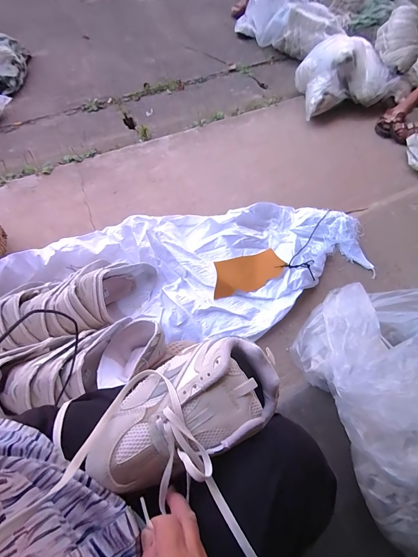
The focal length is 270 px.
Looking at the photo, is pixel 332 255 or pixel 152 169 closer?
pixel 332 255

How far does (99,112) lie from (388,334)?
1.66 meters

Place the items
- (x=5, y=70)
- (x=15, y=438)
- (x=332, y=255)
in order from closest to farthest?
(x=15, y=438) → (x=332, y=255) → (x=5, y=70)

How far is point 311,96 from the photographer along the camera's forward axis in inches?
50.51

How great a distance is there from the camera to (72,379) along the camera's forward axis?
0.58m

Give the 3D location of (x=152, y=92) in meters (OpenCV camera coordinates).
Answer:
(-0.328, -1.069, 1.589)

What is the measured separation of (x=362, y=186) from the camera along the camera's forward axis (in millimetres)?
1180

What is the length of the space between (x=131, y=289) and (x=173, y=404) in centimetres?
57.2

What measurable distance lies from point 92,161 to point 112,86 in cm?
72.9

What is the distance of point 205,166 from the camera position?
3.877ft

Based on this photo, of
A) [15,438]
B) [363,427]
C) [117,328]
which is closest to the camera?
[15,438]

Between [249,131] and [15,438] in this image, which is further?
[249,131]

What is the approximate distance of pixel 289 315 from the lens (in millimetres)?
857

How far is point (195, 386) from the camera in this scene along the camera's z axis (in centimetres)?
30.7

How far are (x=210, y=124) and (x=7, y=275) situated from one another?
112.8cm

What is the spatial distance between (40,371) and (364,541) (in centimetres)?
79.5

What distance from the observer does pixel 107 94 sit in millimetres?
1583

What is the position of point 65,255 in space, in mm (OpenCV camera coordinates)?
(-434, -70, 828)

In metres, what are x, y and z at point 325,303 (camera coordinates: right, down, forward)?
(0.327, 0.069, 0.765)

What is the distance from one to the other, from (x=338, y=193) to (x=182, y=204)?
66.2 cm

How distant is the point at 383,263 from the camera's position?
0.92 metres

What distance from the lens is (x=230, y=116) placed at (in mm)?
1403
